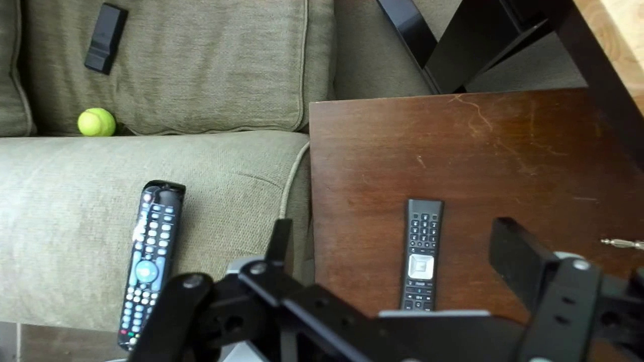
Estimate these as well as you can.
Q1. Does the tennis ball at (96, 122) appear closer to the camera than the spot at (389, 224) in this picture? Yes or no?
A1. no

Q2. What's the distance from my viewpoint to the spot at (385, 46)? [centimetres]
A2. approx. 107.7 cm

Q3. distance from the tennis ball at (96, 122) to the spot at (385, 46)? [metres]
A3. approx. 0.770 m

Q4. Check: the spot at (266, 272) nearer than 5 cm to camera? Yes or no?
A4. no

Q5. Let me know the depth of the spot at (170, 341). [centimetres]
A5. approx. 8.5 cm

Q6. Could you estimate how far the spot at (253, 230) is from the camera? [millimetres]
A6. approx. 461 mm

